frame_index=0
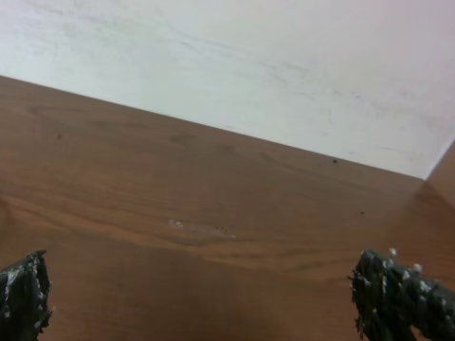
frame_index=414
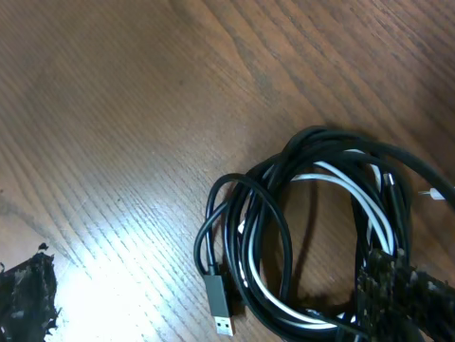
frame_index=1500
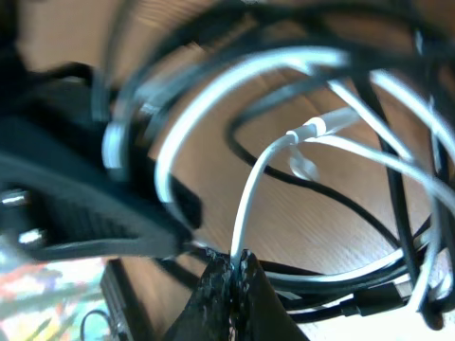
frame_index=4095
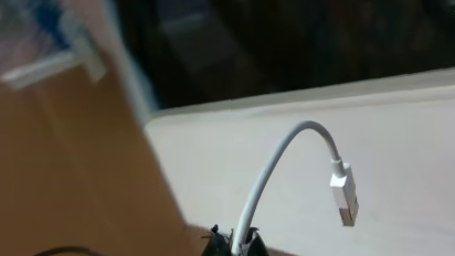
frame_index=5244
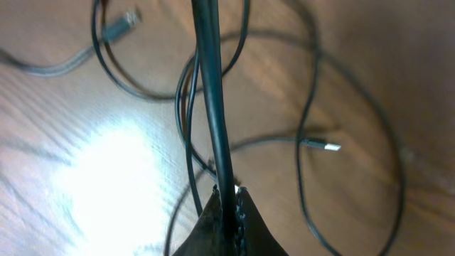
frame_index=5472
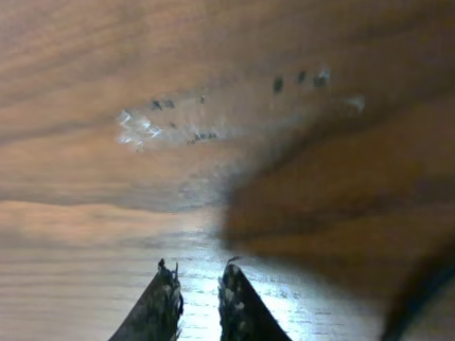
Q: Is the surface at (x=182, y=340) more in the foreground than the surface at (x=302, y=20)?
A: no
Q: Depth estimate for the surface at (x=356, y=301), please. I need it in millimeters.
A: 106 mm
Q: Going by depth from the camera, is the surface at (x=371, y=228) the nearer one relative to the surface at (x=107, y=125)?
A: yes
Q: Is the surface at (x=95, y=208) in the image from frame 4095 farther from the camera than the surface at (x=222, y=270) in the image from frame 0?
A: yes
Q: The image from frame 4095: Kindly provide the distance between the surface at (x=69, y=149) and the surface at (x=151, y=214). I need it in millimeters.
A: 322 mm
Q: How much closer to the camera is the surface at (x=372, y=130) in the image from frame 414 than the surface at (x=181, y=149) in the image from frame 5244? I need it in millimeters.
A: 38 mm
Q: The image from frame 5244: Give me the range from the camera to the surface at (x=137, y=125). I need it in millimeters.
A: 240 mm
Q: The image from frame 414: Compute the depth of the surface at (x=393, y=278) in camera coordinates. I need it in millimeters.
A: 82 mm
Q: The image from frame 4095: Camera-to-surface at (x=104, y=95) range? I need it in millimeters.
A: 1041 mm
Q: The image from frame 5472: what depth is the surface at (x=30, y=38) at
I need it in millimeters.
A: 138 mm
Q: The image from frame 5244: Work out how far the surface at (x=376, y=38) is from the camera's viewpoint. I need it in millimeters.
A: 241 mm
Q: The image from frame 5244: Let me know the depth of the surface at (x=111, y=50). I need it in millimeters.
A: 232 mm
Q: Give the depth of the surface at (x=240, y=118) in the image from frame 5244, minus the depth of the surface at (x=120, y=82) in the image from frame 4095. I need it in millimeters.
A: -830 mm
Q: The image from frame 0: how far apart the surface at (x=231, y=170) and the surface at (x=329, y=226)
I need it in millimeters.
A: 163 mm
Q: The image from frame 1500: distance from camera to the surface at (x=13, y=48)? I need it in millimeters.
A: 113 mm
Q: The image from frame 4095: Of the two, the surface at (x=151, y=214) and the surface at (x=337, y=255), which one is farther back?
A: the surface at (x=151, y=214)
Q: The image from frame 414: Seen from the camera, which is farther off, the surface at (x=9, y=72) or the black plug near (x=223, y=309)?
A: the surface at (x=9, y=72)
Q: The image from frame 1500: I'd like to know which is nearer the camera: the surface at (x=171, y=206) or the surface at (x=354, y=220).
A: the surface at (x=171, y=206)
